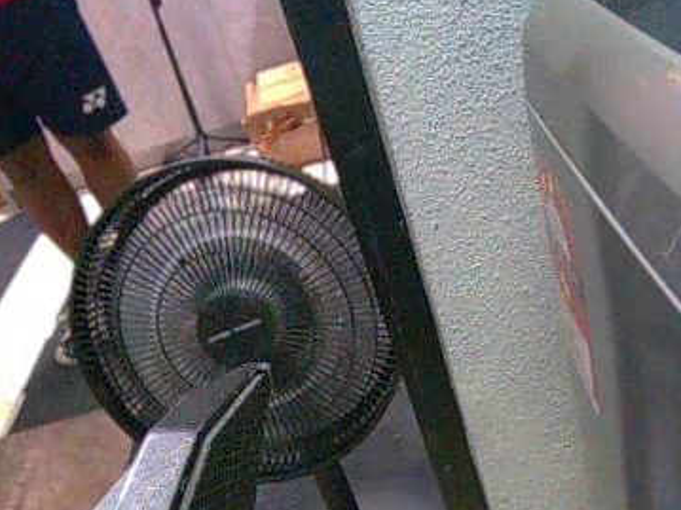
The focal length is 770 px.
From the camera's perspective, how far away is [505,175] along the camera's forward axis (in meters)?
0.514

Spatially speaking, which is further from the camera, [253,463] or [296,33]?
[296,33]

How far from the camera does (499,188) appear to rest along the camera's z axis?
519 millimetres

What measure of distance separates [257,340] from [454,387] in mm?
248

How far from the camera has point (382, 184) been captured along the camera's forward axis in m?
0.513

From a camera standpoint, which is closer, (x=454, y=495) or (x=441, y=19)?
(x=441, y=19)

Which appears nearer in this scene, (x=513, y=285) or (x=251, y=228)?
(x=513, y=285)

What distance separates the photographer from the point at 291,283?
77.4cm

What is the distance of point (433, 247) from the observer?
54.0 cm

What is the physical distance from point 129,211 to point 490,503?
0.440m

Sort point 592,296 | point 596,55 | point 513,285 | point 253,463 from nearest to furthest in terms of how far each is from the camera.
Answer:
point 253,463, point 596,55, point 592,296, point 513,285

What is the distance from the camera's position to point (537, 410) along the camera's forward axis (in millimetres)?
628

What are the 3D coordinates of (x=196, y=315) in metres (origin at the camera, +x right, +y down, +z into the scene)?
(-0.143, 0.061, 0.791)

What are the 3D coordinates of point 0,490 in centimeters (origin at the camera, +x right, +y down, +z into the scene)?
(-60.2, 42.1, 142.6)

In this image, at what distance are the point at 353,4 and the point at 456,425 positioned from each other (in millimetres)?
346

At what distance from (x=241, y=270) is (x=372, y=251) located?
270mm

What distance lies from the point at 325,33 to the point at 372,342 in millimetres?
376

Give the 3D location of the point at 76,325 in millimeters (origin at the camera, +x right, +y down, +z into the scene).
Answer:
(-258, 70, 789)

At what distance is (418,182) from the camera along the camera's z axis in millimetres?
512

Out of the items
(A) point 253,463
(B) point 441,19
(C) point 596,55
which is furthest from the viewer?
(B) point 441,19

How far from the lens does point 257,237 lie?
773 millimetres

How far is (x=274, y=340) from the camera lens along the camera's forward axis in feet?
2.576

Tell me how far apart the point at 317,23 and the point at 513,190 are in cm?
17.1
